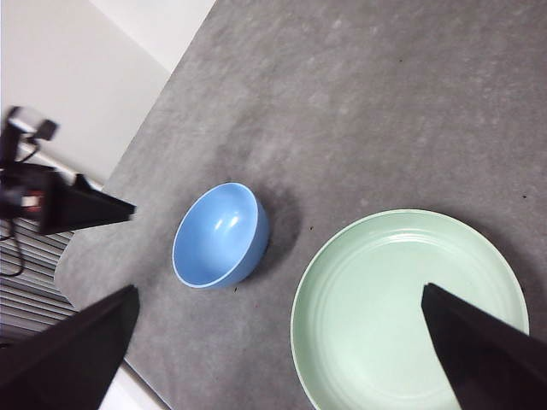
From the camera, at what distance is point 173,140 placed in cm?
72.5

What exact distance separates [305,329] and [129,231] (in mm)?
416

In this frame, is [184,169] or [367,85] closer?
[367,85]

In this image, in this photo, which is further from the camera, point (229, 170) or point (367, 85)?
point (229, 170)

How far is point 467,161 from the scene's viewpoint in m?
0.37

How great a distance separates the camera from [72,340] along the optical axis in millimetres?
90

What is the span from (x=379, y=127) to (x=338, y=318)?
0.735ft

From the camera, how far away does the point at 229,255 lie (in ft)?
1.63

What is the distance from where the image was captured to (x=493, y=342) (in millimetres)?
86

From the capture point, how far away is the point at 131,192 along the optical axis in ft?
2.40

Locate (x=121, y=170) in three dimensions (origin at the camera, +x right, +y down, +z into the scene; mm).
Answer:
(-325, -69, 794)

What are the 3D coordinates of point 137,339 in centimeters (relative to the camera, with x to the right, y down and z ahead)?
(-19.6, 18.6, 53.2)

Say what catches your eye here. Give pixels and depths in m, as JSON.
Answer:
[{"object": "bowl", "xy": [219, 236], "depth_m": 0.514}, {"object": "plate", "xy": [408, 312], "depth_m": 0.339}]

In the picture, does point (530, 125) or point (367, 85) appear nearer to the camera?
point (530, 125)

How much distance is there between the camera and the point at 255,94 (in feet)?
2.09

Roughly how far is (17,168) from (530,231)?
1.578 feet

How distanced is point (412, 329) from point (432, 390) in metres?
0.05

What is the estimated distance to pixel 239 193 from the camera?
1.589 feet
